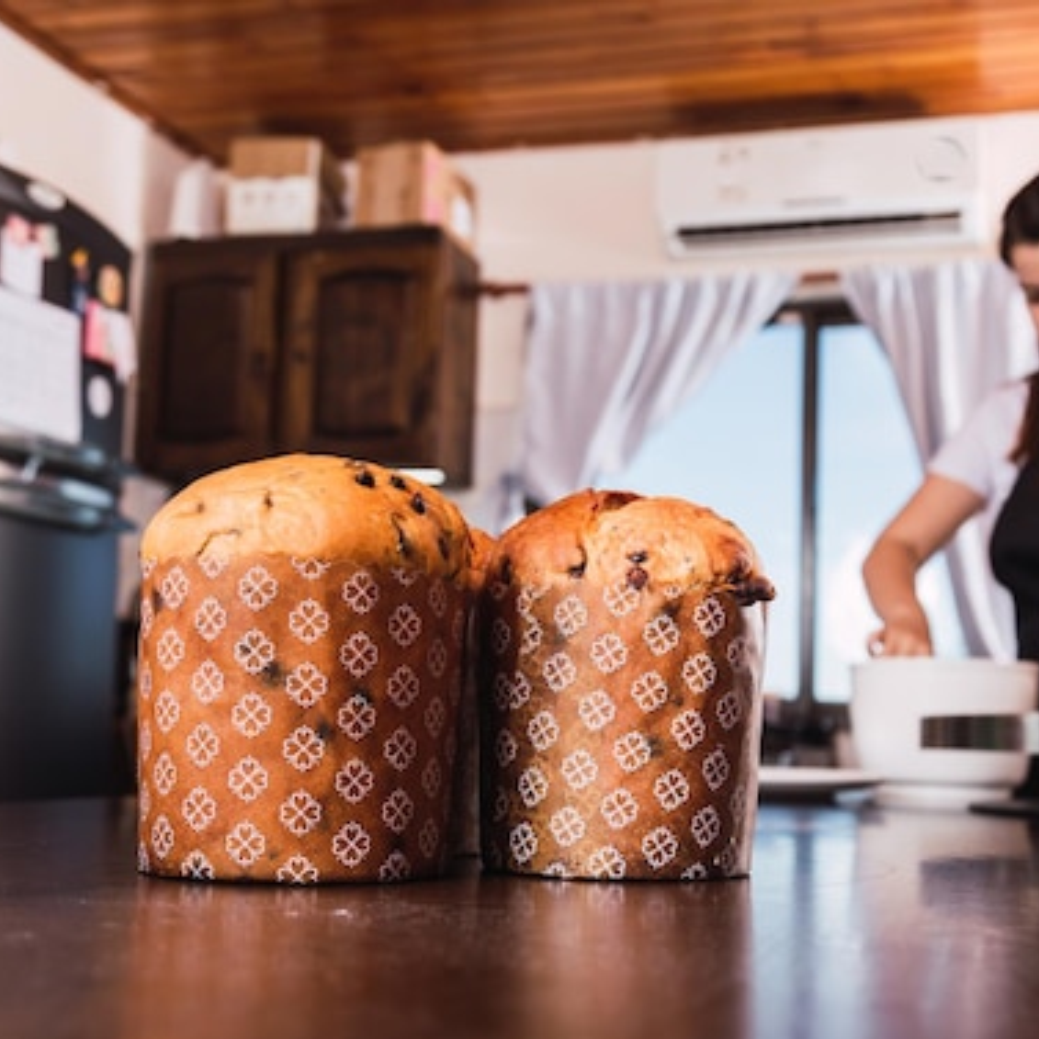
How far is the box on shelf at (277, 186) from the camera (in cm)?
422.7
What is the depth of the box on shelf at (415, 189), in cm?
414.8
